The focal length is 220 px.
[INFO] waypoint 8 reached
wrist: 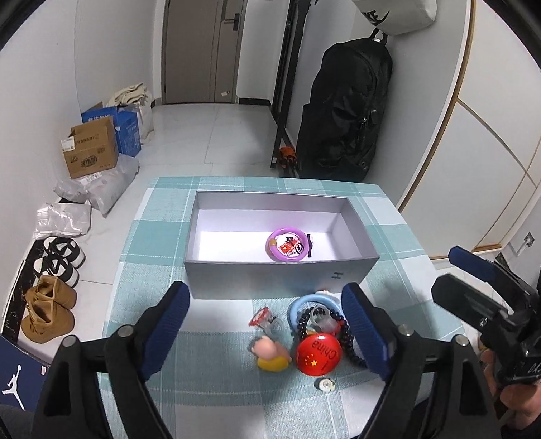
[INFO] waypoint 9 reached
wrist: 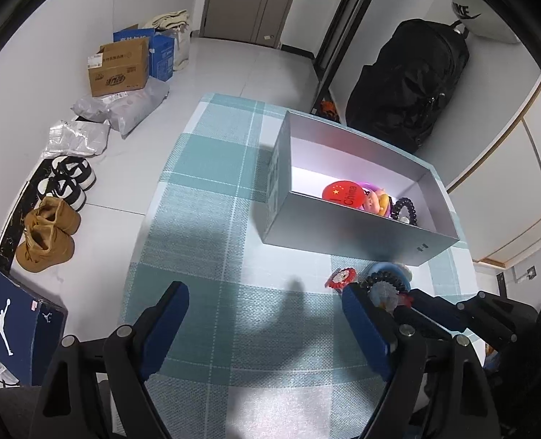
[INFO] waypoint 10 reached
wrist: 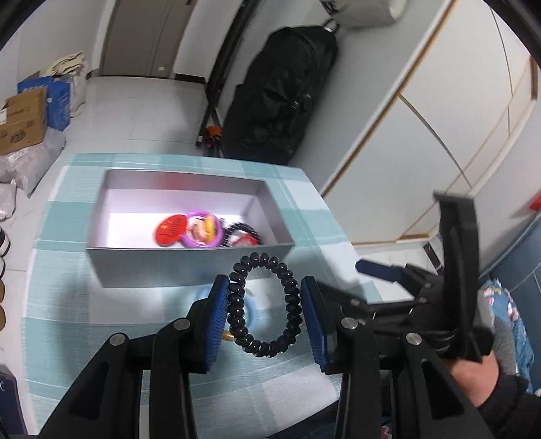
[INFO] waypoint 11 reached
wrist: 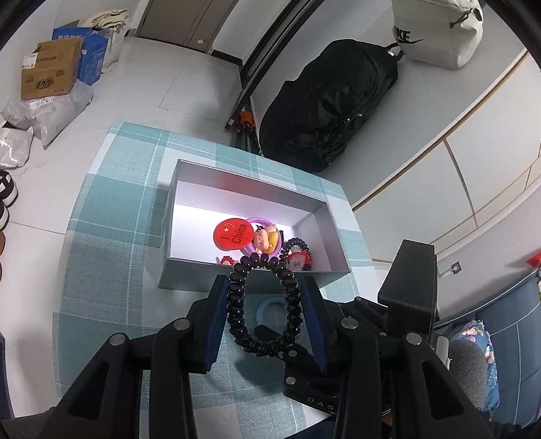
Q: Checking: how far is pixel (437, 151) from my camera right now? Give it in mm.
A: 388
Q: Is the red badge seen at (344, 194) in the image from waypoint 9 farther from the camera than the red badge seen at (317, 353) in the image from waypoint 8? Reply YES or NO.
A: YES
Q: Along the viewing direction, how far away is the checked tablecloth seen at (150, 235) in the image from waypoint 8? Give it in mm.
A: 249
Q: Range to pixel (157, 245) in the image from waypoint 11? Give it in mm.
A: 187
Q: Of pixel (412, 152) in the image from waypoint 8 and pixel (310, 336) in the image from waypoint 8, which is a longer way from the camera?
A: pixel (412, 152) in the image from waypoint 8
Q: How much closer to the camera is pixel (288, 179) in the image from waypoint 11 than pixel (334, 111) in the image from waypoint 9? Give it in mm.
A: 687
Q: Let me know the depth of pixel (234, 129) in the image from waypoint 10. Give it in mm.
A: 573
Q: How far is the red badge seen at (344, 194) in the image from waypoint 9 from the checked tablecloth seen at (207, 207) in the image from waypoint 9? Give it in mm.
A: 127
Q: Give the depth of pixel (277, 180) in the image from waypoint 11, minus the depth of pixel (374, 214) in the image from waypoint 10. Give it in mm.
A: -396
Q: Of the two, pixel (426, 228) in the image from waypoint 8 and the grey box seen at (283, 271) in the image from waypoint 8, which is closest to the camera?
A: grey box seen at (283, 271) in the image from waypoint 8
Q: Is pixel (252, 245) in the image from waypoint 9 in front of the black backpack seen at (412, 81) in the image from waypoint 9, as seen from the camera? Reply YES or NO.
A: YES
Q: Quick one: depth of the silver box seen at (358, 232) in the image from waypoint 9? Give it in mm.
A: 149
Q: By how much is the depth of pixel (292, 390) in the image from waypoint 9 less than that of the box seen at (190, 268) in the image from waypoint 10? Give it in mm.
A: 57
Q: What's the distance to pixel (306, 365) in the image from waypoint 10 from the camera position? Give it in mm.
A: 183
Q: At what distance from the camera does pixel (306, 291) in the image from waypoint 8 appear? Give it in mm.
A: 216
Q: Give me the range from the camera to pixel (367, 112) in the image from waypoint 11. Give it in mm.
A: 453
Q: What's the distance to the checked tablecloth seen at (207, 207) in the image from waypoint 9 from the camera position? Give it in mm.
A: 174
